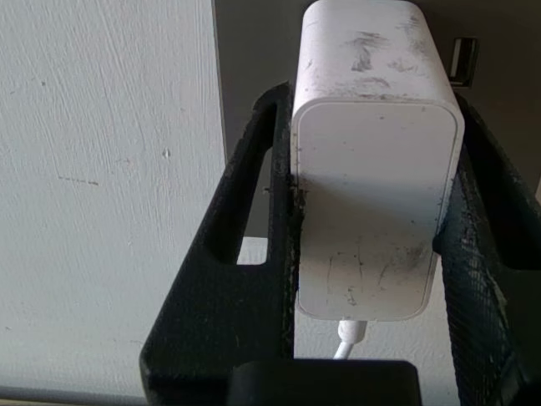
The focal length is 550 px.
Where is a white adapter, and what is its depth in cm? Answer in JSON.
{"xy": [375, 112], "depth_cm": 9.1}
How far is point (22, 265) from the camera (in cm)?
19.7
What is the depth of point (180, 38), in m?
0.149
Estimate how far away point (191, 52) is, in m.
0.151
